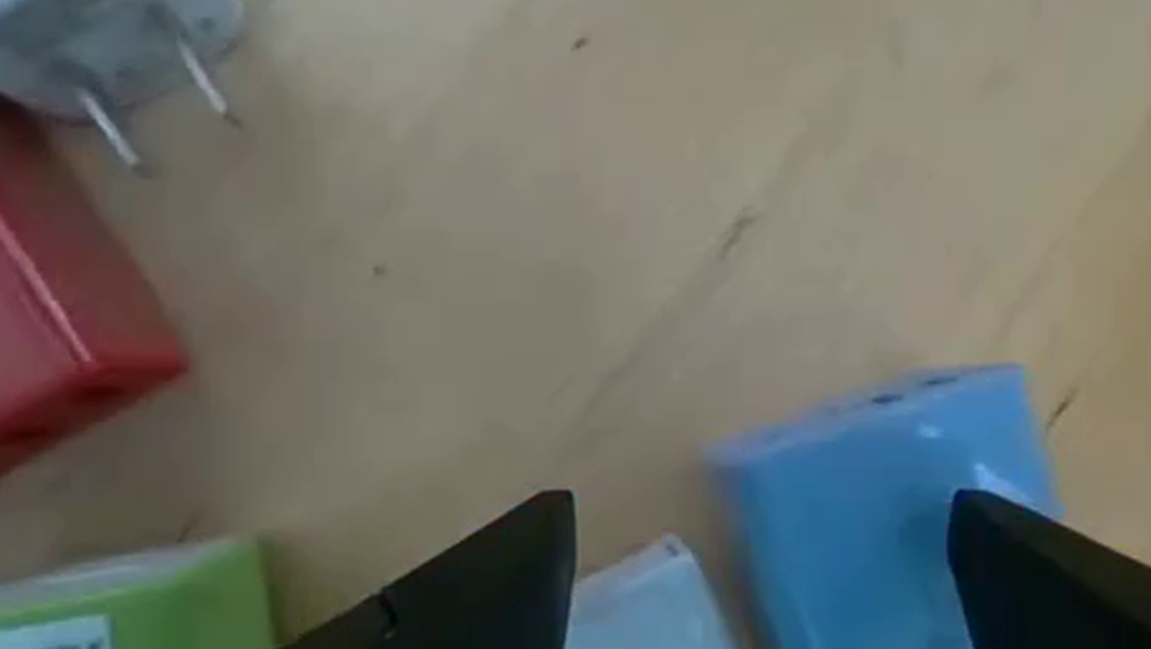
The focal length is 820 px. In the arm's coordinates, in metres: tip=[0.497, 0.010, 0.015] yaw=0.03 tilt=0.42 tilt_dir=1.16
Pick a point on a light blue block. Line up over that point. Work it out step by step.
Light blue block: pixel (844, 478)
Where the gripper would land: (776, 530)
Offset right in the picture: about 0.008 m
Offset up in the picture: about 0.007 m
Picture right, in the arm's axes = (cos(yaw), sin(yaw)) = (cos(0.03), sin(0.03)) = (1.000, 0.030)
Picture up, in the arm's axes = (-sin(yaw), cos(yaw)) = (-0.030, 1.000)
Move = offset right * picture right + offset up * picture up = 0.008 * (1.000, 0.030) + 0.007 * (-0.030, 1.000) = (0.008, 0.007) m
New position = tip + move = (0.497, 0.010) + (0.008, 0.007) = (0.505, 0.017) m
Length of the move = sqrt(0.008^2 + 0.007^2) = 0.011 m
Lined up before moving (within 0.02 m)? 0.011 < 0.02, so yes
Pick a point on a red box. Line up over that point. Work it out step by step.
Red box: pixel (36, 342)
Where the gripper would land: (776, 530)
Offset right in the picture: about -0.085 m
Offset up in the picture: about 0.024 m
Picture right, in the arm's axes = (cos(yaw), sin(yaw)) = (cos(0.03), sin(0.03)) = (1.000, 0.030)
Picture up, in the arm's axes = (-sin(yaw), cos(yaw)) = (-0.030, 1.000)
Move = offset right * picture right + offset up * picture up = -0.085 * (1.000, 0.030) + 0.024 * (-0.030, 1.000) = (-0.086, 0.021) m
New position = tip + move = (0.497, 0.010) + (-0.086, 0.021) = (0.411, 0.031) m
Length of the move = sqrt((-0.086)^2 + 0.021^2) = 0.089 m
Lined up before moving (within 0.02 m)? 0.089 >= 0.02, so no
